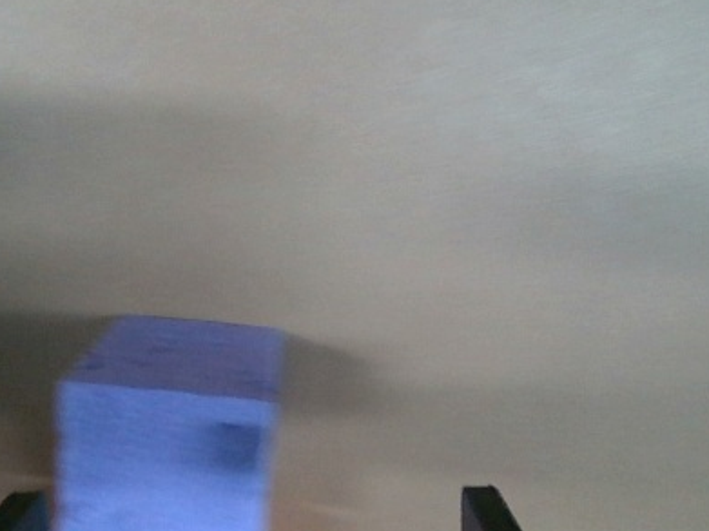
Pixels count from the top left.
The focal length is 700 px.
depth from camera for the purple cube at <169, 472>
Measure in mm. Reply in plain English. Answer: 202 mm from the camera.
How far apart are the purple cube at <169, 472> and point <597, 270> in real space, point to point, in mm? Reply in plain English. Answer: 162 mm
need distance point <408, 464> to point <619, 484>
Measure in mm. Reply in plain English. Answer: Close to 81 mm.
how far is point <450, 223> from point <307, 267> in real life
Measure in mm. Reply in plain English. Answer: I'd say 53 mm.
distance from camera to point <408, 464>, in mm? Reply in plain English. Answer: The depth is 271 mm.
